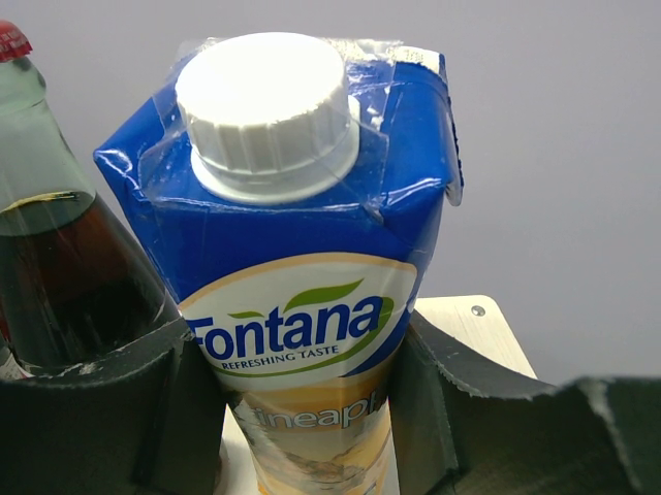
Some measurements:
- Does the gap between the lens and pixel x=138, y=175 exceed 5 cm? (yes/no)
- Yes.
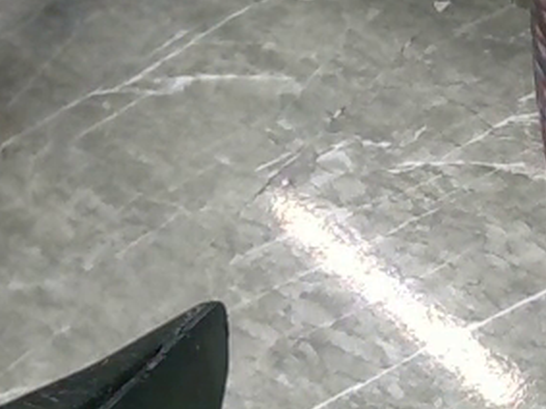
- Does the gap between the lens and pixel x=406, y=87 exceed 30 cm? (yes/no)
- Yes.
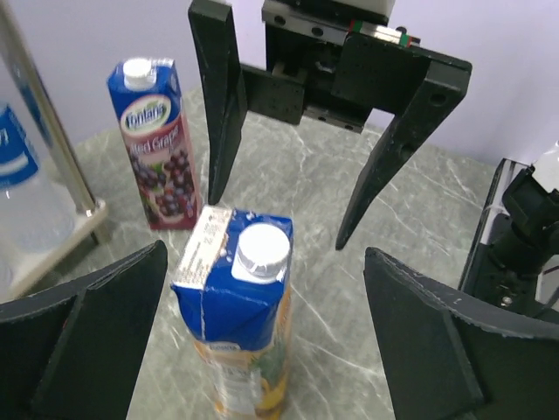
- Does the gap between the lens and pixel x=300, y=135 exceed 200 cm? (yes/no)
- No.
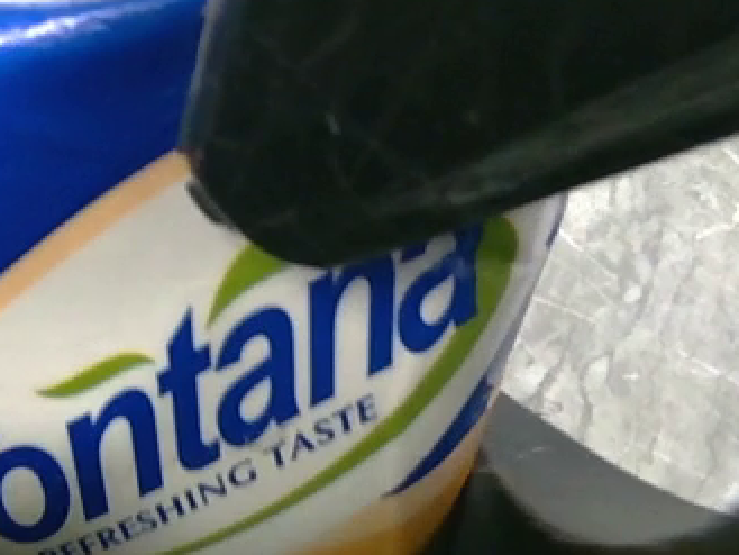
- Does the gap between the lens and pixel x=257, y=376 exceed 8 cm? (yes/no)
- No.
